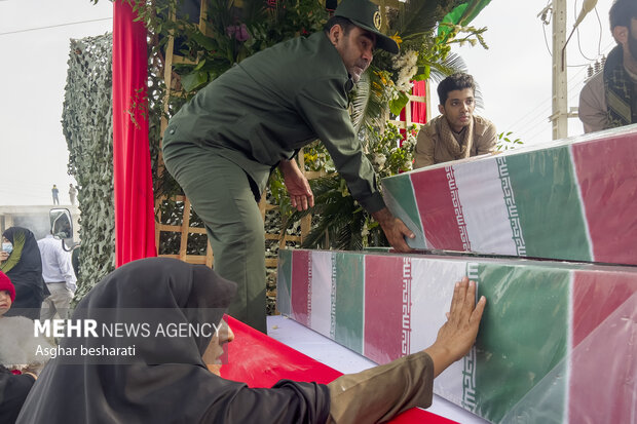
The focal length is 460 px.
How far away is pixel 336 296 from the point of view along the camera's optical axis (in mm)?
2158

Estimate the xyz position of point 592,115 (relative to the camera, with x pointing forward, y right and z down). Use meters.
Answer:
(2.27, 1.37, -0.48)

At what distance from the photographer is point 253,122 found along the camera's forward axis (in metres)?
2.00

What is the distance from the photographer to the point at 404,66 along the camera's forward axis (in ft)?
11.7

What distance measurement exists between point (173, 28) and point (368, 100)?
1.48 meters

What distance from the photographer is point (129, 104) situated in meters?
3.24

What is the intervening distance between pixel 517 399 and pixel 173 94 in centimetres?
295

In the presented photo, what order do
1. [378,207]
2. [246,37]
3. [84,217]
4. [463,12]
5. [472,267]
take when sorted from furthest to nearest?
1. [463,12]
2. [84,217]
3. [246,37]
4. [378,207]
5. [472,267]

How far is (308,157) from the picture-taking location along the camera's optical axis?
3568 millimetres

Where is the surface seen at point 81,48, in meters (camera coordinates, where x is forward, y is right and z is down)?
(4.08, -2.12, -1.46)

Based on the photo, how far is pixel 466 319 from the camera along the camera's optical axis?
1196 mm

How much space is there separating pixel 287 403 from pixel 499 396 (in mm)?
583

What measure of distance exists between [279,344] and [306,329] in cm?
103

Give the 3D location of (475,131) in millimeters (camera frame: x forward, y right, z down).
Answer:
(3281, 1128, -577)

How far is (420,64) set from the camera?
148 inches

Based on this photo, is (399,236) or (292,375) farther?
(399,236)

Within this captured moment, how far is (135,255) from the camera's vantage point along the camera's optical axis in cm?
310

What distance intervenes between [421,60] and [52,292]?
15.4ft

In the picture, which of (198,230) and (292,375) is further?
(198,230)

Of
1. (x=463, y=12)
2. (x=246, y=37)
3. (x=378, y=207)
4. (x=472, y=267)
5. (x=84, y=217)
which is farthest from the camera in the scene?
(x=463, y=12)

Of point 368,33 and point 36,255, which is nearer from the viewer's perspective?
point 368,33

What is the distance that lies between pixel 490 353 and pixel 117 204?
278 cm

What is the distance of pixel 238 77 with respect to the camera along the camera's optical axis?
2.06 meters
